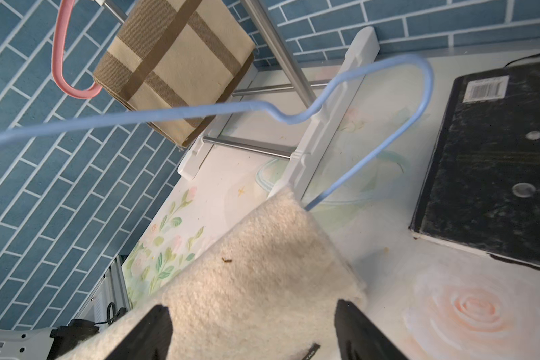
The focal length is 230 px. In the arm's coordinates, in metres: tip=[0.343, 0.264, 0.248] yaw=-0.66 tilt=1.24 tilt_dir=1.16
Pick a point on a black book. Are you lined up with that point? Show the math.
Black book: at (492, 205)
Where the gripper would land, going straight down: (378, 357)
Gap right in the image ≈ 0.147 m
Gap up in the image ≈ 0.107 m
Image right, in the arm's axes = (cos(yaw), sin(yaw)) = (cos(-0.66), sin(-0.66)) = (0.790, -0.613)
Image up, in the arm's axes = (-sin(yaw), cos(yaw)) = (0.613, 0.790)
Move = gap right × image right + gap up × image up = 0.147 × (0.790, -0.613) + 0.107 × (0.613, 0.790) = (0.182, -0.006) m
Target = tip + move = (0.343, 0.264) + (0.182, -0.006) = (0.525, 0.258) m
Length of the move = √(0.182² + (-0.006)²) = 0.182 m
Lined up (within 0.02 m)? 0.182 ≥ 0.02, so no
